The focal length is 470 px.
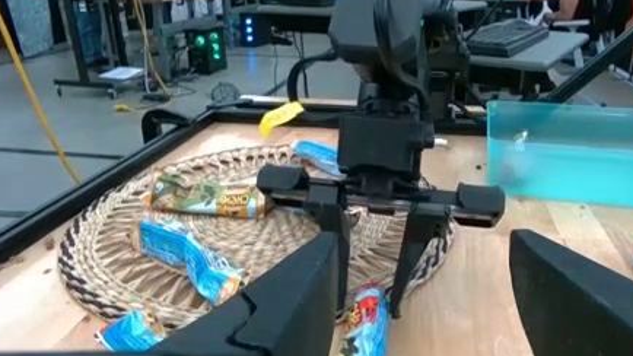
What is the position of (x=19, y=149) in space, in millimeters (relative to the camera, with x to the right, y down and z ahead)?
(-1900, -188, 3294)

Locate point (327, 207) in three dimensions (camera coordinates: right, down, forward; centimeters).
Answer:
(0.9, 2.1, 34.4)

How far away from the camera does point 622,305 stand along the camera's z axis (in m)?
0.064

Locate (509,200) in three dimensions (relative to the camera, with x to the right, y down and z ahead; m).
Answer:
(0.219, 0.026, 0.514)

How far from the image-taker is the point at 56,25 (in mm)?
5961

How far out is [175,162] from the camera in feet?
2.094

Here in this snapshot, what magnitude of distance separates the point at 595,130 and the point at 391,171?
0.443m

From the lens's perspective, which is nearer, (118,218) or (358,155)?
(358,155)

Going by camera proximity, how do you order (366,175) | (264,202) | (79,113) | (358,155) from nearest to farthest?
(358,155) < (366,175) < (264,202) < (79,113)

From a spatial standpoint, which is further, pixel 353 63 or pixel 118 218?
pixel 118 218

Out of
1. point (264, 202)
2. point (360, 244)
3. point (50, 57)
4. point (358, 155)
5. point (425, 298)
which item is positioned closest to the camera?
point (358, 155)

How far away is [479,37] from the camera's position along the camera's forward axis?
1.064 m

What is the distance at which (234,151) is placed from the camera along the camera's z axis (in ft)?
2.199

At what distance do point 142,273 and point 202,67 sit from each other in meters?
4.865

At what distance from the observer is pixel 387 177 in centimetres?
33.7

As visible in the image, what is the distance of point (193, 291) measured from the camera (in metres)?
0.383

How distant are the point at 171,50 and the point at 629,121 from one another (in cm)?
478.6

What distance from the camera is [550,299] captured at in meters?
0.081

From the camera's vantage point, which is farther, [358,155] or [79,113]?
[79,113]

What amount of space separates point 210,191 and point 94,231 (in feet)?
0.366

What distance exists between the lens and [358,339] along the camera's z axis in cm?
30.4

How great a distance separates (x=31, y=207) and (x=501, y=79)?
7.811ft

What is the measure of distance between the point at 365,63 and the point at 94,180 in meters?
0.394
